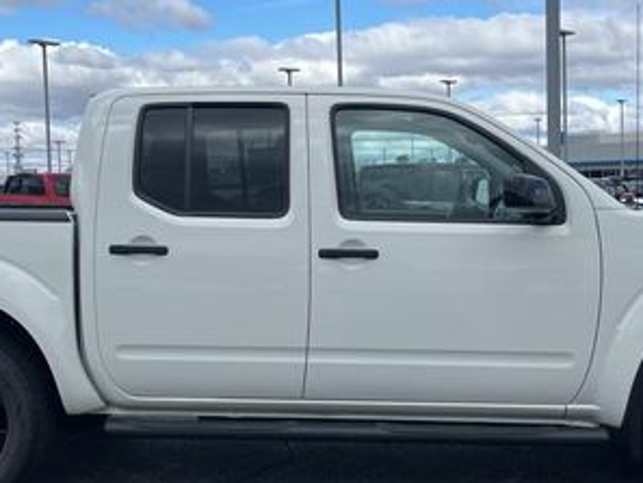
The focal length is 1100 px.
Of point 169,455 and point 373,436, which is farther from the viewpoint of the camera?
point 169,455

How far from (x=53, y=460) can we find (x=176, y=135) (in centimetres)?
208

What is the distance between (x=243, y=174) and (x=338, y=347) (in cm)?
89

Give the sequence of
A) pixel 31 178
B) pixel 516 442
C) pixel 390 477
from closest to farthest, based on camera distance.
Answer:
pixel 516 442, pixel 390 477, pixel 31 178

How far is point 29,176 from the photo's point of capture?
23333 mm

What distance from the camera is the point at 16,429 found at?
499 centimetres

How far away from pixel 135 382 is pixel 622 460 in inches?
102

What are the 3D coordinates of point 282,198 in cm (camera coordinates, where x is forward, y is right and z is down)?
(492, -17, -19)

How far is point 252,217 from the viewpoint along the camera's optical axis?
4.92 meters

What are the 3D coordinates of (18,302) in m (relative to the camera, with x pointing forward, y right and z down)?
(4.93, -1.36, 0.27)

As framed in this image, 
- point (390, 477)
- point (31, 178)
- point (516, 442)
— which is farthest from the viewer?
point (31, 178)

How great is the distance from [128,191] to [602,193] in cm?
212

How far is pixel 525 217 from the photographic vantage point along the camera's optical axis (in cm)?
479

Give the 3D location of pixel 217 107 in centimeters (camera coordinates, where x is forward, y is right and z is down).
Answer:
(510, -48, -62)

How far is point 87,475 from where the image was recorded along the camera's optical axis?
5.70m

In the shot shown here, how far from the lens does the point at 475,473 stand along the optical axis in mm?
5691

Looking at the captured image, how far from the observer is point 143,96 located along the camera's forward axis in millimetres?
5141

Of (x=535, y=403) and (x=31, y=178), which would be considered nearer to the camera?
(x=535, y=403)

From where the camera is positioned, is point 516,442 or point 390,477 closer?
point 516,442

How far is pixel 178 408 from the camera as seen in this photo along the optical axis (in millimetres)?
5060

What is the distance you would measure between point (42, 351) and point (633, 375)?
8.62 feet

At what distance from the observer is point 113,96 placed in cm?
514

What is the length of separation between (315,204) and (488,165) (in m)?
0.80
